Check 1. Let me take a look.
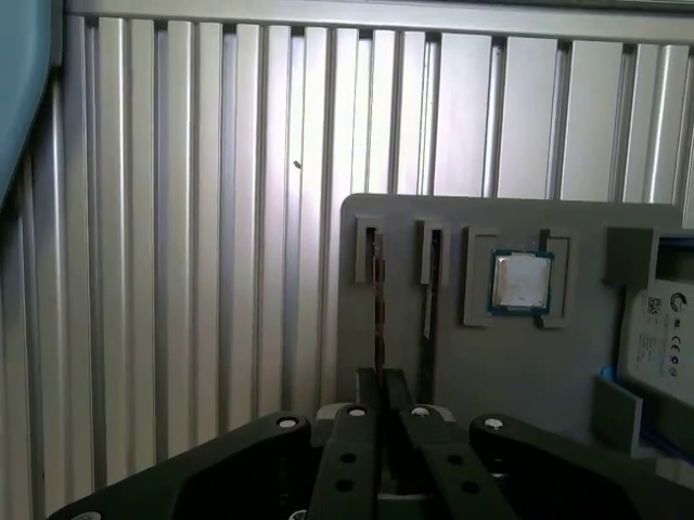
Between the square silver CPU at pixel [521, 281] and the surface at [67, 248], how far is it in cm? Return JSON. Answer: {"result_cm": 26.9}
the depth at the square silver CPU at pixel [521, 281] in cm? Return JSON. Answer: {"result_cm": 24.4}
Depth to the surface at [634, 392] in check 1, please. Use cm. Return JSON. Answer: {"result_cm": 24.1}
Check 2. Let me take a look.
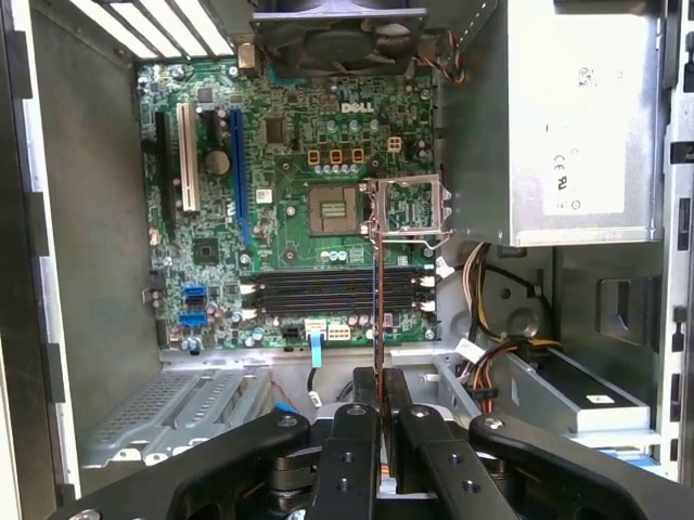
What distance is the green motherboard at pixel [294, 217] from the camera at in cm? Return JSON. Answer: {"result_cm": 36.5}
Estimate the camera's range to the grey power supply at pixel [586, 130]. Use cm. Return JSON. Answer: {"result_cm": 22.0}
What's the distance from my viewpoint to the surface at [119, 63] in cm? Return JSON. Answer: {"result_cm": 33.2}
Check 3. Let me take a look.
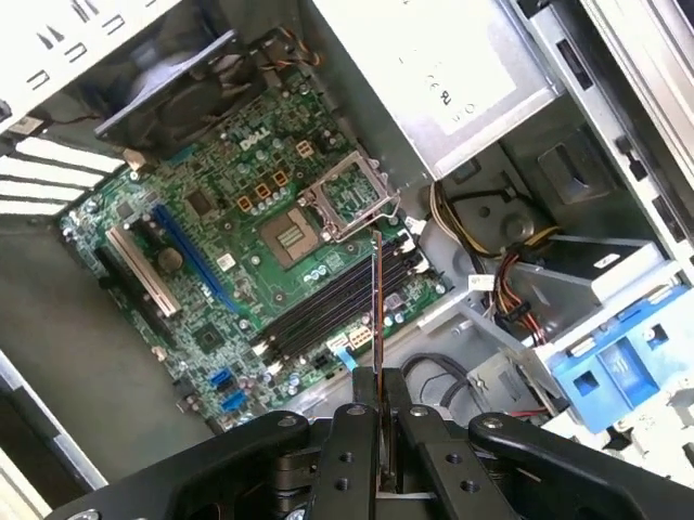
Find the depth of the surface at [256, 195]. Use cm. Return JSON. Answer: {"result_cm": 36.2}
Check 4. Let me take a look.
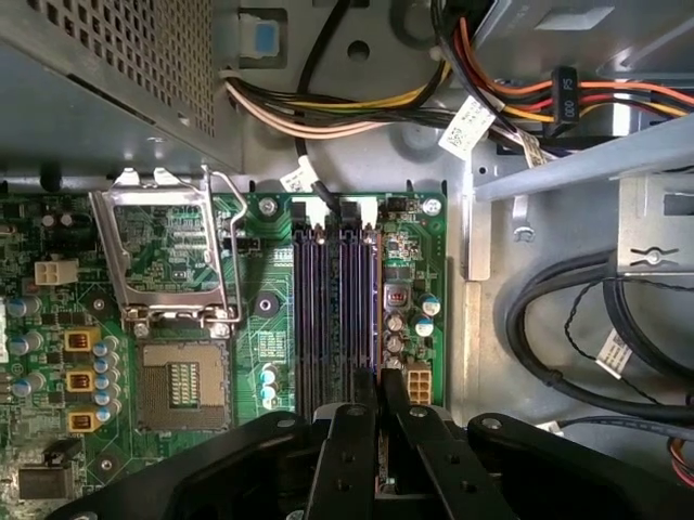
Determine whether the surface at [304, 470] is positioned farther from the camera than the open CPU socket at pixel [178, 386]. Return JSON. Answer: {"result": false}
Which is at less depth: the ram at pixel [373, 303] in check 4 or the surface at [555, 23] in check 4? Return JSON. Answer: {"result": "surface at [555, 23] in check 4"}
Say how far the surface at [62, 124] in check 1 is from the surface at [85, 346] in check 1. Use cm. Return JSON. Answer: {"result_cm": 13.4}
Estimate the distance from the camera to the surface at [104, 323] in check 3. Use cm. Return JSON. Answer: {"result_cm": 34.7}
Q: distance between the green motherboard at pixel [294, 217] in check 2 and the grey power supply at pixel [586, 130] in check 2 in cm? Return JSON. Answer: {"result_cm": 22.4}
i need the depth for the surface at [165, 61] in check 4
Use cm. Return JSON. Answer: {"result_cm": 11.2}
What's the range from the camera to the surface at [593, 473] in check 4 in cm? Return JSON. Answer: {"result_cm": 8.5}
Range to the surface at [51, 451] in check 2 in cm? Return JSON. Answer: {"result_cm": 22.1}
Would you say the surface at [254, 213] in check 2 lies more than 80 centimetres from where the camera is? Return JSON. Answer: {"result": false}
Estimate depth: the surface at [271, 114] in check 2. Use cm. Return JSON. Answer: {"result_cm": 35.6}
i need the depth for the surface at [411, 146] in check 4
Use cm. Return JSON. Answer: {"result_cm": 19.7}
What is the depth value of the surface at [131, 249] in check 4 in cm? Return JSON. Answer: {"result_cm": 18.7}
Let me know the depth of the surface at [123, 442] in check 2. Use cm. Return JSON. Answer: {"result_cm": 25.5}
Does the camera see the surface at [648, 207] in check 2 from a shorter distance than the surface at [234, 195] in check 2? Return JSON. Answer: {"result": true}
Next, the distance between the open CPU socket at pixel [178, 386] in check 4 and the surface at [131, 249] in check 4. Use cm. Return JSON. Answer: {"result_cm": 6.5}
